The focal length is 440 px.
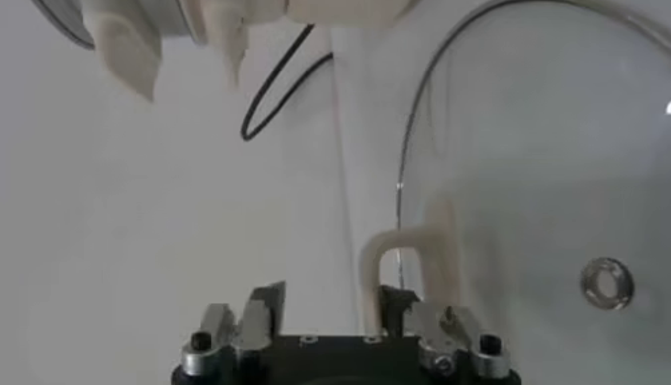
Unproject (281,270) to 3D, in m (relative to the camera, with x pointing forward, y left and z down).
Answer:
(0.564, 0.070, 0.100)

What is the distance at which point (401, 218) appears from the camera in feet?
1.155

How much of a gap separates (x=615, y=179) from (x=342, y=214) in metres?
0.439

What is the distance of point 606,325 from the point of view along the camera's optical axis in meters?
0.155

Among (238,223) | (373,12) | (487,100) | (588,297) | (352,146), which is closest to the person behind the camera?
(588,297)

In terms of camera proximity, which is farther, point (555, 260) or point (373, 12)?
point (373, 12)

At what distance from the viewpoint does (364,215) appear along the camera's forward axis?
0.480 m

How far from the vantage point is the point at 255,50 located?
0.571 metres

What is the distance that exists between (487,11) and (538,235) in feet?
0.347

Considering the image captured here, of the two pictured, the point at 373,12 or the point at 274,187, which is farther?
the point at 274,187

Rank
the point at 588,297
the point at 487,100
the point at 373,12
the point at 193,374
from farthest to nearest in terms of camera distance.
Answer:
the point at 373,12 > the point at 487,100 > the point at 588,297 > the point at 193,374

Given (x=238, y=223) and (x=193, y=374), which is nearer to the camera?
(x=193, y=374)

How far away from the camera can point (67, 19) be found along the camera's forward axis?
9.17 inches

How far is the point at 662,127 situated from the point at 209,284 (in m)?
0.510

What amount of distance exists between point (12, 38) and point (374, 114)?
18.32 inches

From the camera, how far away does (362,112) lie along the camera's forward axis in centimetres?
45.3

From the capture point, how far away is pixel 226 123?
1.833 feet

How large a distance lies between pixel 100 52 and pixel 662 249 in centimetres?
25.3

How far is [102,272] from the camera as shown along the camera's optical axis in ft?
1.738

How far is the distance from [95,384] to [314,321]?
0.926 ft

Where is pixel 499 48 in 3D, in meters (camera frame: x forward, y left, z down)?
(0.201, -0.073, -0.065)

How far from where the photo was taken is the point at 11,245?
0.512 meters

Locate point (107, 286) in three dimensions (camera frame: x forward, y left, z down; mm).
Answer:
(530, 284, 117)
